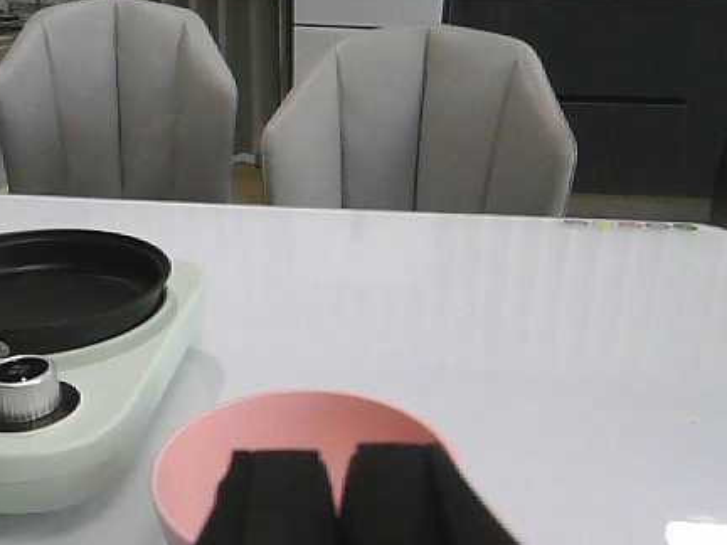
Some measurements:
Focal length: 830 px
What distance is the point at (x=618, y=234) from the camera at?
around 85.8 centimeters
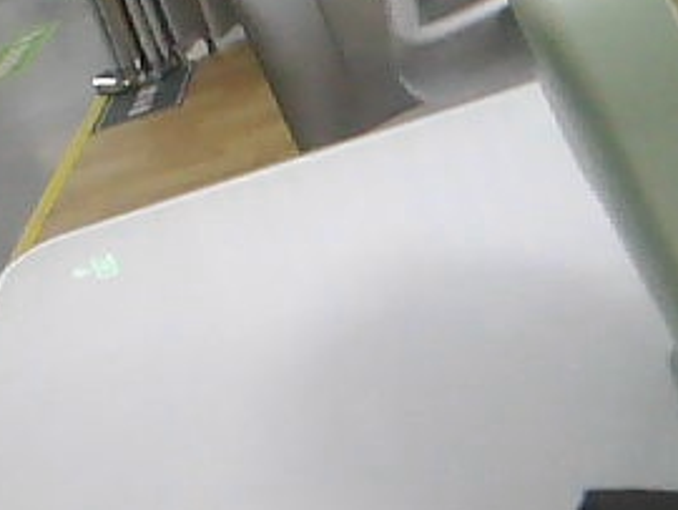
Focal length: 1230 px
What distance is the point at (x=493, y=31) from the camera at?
around 34.6 centimeters
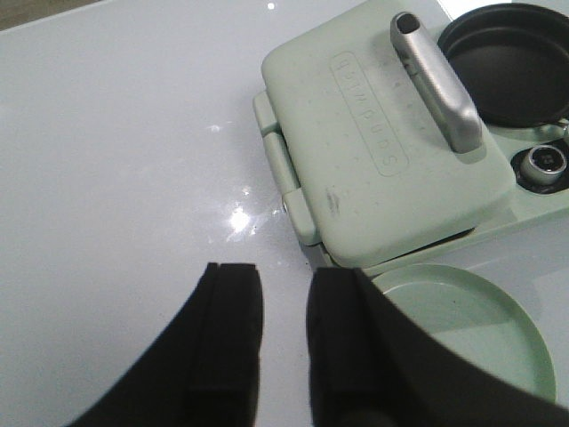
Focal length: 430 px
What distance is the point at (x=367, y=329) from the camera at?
around 8.8 centimeters
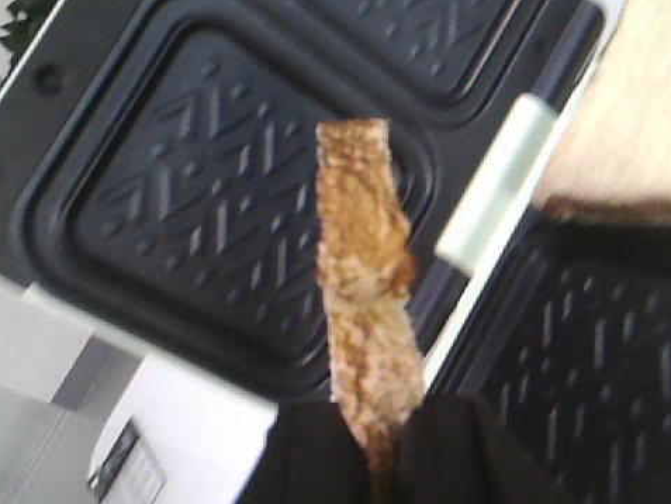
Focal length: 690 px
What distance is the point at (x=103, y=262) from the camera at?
around 24.7 centimeters
